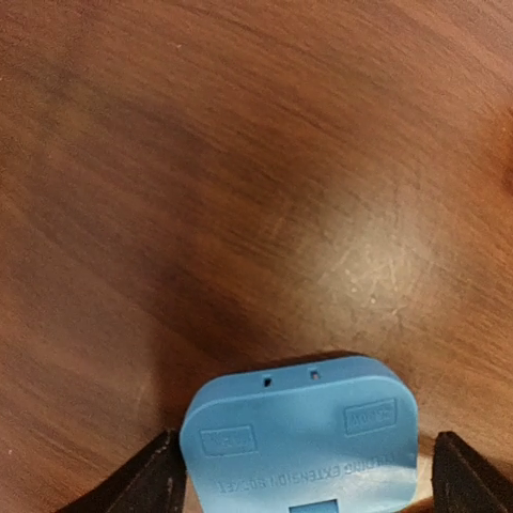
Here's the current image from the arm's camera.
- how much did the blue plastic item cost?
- i can't tell its price from a photo.
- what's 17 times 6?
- 17 times 6 is 102.
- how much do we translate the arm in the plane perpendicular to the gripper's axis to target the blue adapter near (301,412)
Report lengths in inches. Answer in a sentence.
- For a straight-on approach to the blue adapter near (301,412), shift the end effector 0.1 inches left and 0.7 inches up.
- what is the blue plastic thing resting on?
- it's resting on a brown surface with a wood grain pattern.
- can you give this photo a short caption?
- a blue plastic device with rounded corners sits near a gripper on a brown wood-grain surface.
